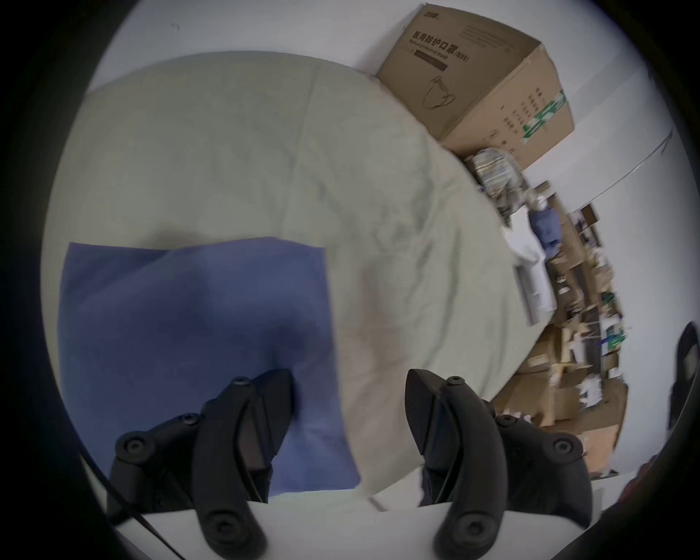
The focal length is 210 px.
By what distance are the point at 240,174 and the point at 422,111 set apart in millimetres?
655

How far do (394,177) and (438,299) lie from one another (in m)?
0.194

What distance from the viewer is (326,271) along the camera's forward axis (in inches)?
7.06

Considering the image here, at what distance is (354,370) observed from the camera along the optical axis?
16.3 centimetres

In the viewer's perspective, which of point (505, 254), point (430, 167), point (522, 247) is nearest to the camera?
point (430, 167)

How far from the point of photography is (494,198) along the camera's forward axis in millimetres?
488

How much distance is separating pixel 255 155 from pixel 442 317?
11.53 inches

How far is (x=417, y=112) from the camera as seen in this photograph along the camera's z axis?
0.521 m

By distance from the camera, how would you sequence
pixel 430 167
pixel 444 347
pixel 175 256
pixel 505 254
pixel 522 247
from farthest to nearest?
pixel 522 247 > pixel 505 254 > pixel 430 167 > pixel 444 347 > pixel 175 256

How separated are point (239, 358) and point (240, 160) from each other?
204mm

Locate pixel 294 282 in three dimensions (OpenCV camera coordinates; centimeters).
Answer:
(-4.6, 0.2, 16.6)

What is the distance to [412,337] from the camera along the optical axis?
201 millimetres

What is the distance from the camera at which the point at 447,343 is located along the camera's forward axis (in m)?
0.221

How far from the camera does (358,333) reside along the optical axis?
17.7cm

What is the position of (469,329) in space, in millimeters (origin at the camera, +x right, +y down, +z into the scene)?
(163, 66, 249)

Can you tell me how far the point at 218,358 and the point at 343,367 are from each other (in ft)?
0.326

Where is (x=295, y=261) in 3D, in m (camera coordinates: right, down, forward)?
(-0.046, -0.016, 0.170)

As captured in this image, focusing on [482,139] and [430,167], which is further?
[482,139]

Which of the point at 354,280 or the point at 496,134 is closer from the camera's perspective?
the point at 354,280

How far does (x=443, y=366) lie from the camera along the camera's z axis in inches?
8.16

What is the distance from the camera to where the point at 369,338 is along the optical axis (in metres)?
0.179

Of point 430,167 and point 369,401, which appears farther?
point 430,167

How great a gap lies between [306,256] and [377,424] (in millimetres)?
161
